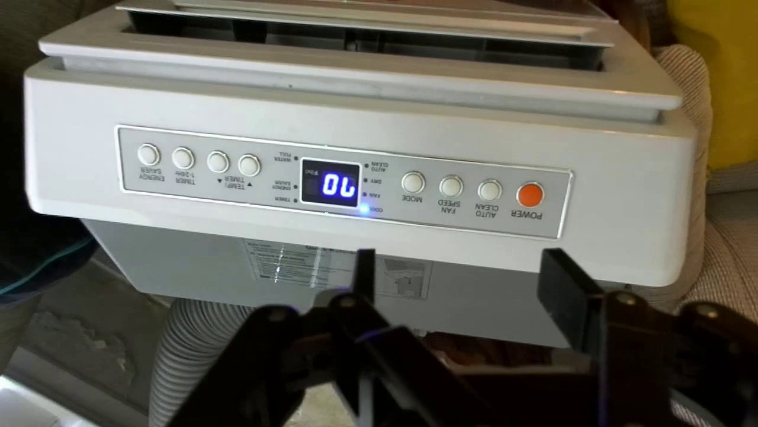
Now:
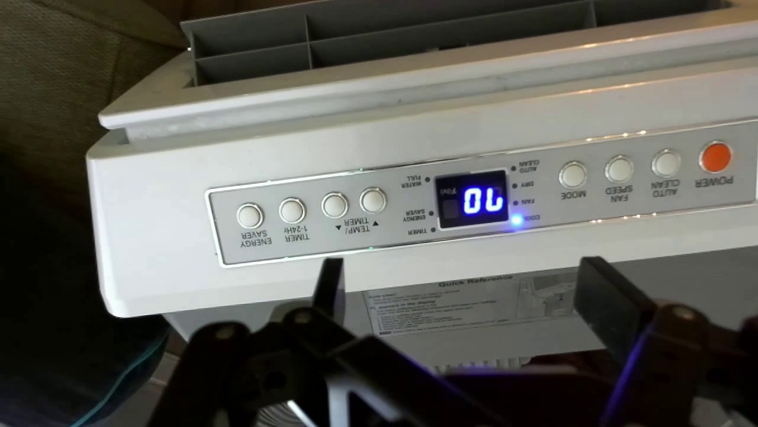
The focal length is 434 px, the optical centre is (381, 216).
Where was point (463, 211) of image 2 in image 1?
[322, 191]
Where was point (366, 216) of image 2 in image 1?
[242, 177]
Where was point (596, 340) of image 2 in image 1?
[441, 323]
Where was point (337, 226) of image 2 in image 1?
[219, 180]
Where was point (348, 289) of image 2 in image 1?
[221, 232]
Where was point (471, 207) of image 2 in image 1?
[329, 189]
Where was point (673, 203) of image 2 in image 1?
[490, 224]
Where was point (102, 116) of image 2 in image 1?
[42, 43]
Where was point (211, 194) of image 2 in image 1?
[119, 129]
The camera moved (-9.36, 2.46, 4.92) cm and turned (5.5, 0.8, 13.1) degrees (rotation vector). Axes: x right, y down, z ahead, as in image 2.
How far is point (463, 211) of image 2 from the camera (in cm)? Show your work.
Match in image 1: (322, 191)
Lens distortion: small
With the camera's turn undone = (322, 191) rotated by (-5.5, -0.8, -13.1) degrees = (316, 247)
Disparity in x = 316 − 463 = -147 px
Pixels from centre = 316 − 381 = -65 px
Depth = (focal length × move right − pixels from centre × move ahead) ÷ disparity = (434 × (-9.36) − (-65) × 4.92) ÷ (-147) = (-4062.24 − (-319.8)) ÷ (-147) = -3742.44 ÷ (-147) = 25.5 cm
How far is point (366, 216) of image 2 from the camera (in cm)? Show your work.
Match in image 1: (242, 177)
Lens distortion: small
With the camera's turn undone = (242, 177) rotated by (-5.5, -0.8, -13.1) degrees = (235, 252)
Disparity in x = 235 − 366 = -131 px
Pixels from centre = 235 − 381 = -146 px
Depth = (focal length × move right − pixels from centre × move ahead) ÷ disparity = (434 × (-9.36) − (-146) × 4.92) ÷ (-131) = (-4062.24 − (-718.32)) ÷ (-131) = -3343.92 ÷ (-131) = 25.5 cm
